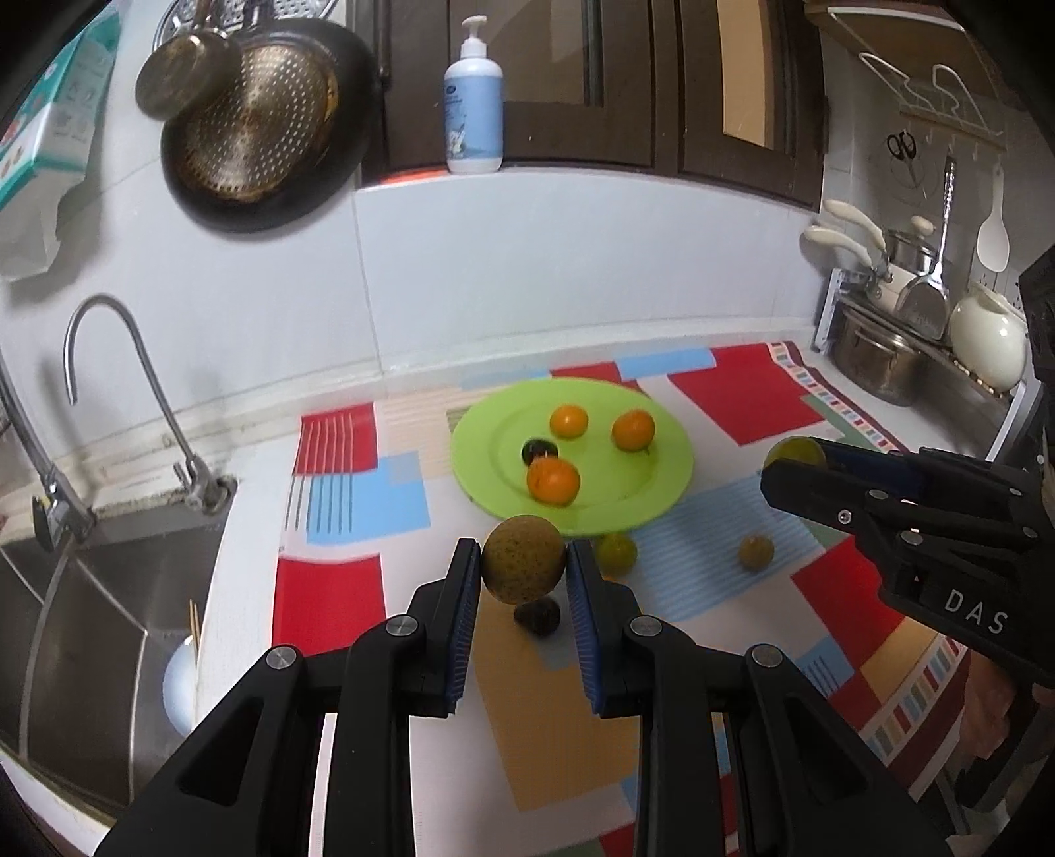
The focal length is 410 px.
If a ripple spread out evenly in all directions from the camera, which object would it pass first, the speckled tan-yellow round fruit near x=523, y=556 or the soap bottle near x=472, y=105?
the speckled tan-yellow round fruit
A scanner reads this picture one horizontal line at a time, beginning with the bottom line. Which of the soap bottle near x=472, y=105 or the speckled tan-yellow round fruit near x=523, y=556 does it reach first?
the speckled tan-yellow round fruit
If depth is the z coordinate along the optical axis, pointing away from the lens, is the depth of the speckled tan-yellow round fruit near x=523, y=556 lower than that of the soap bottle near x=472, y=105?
yes
